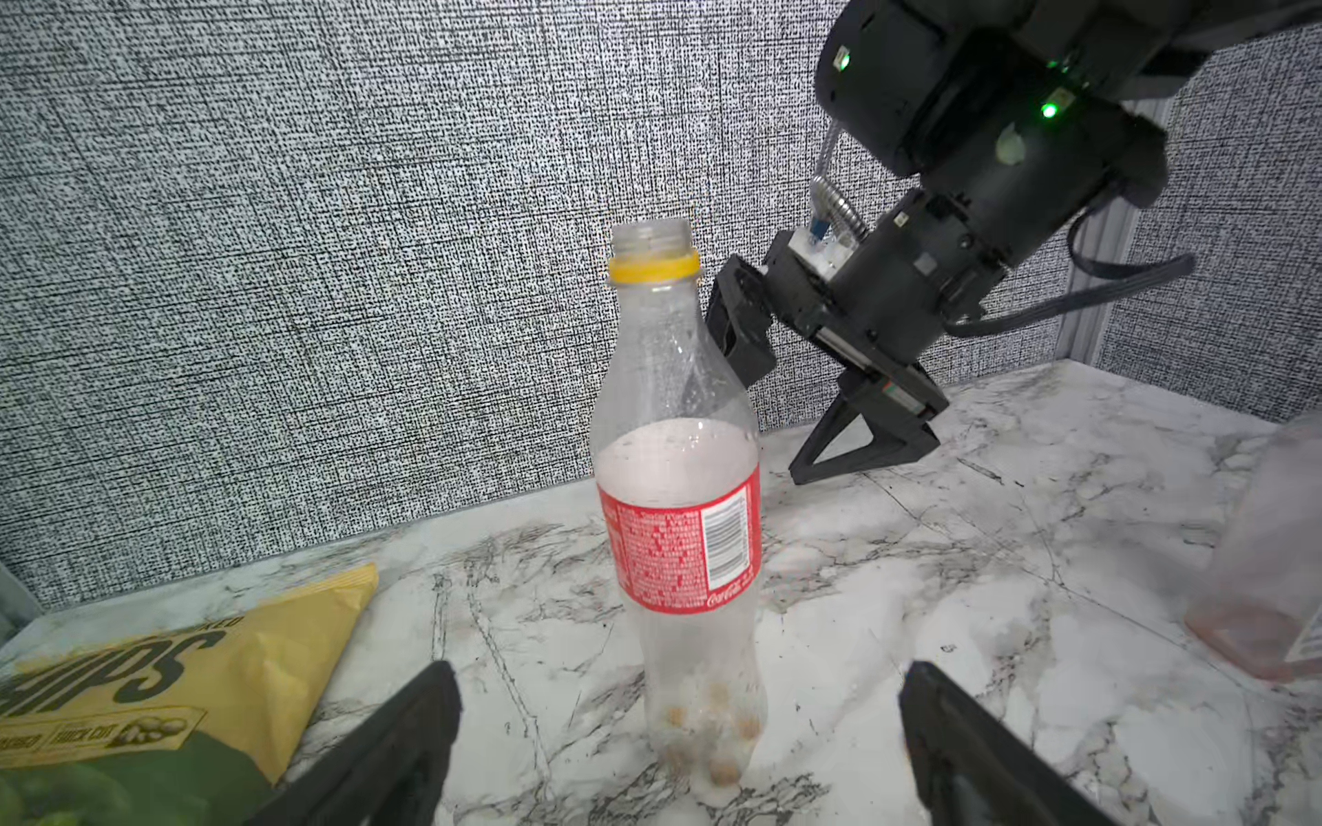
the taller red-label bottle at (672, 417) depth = 14.3 cm
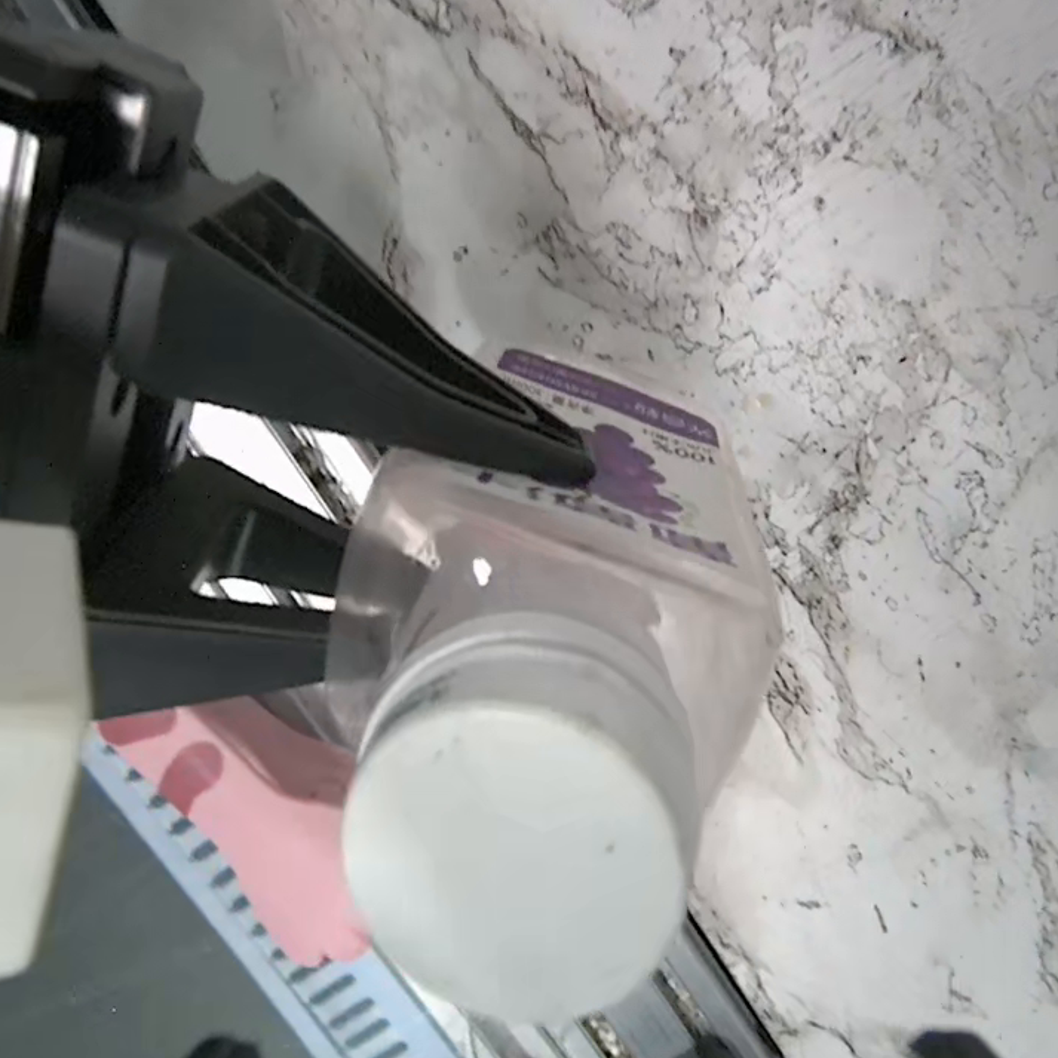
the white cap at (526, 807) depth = 12.1 cm
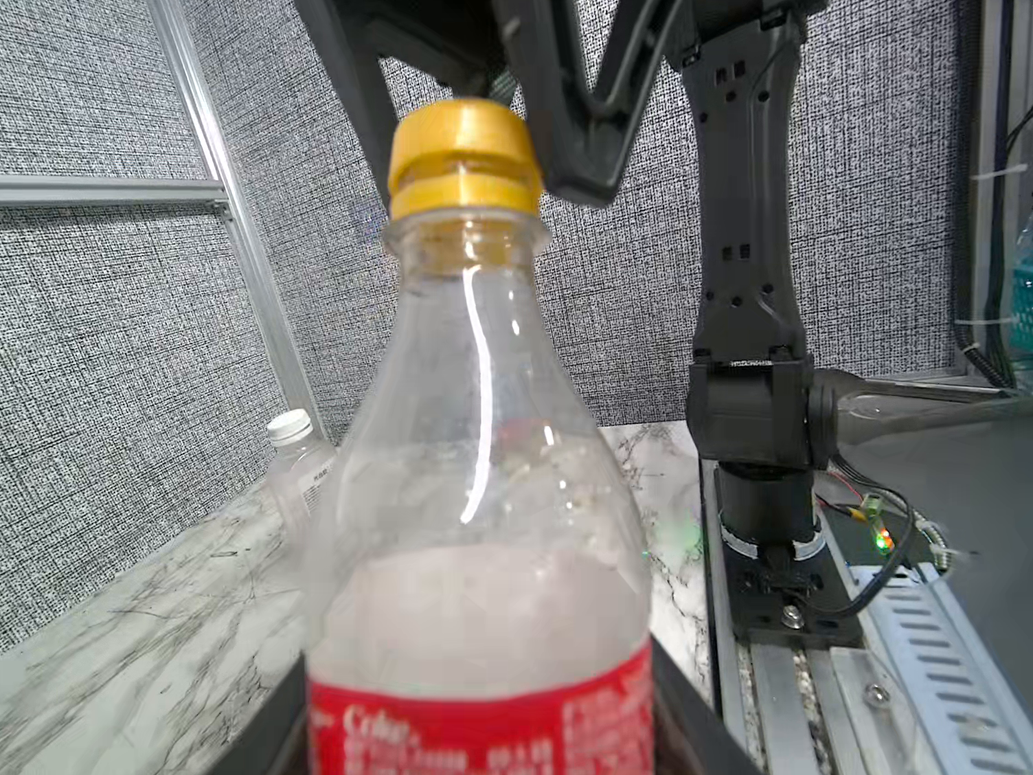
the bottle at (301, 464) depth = 45.1 cm
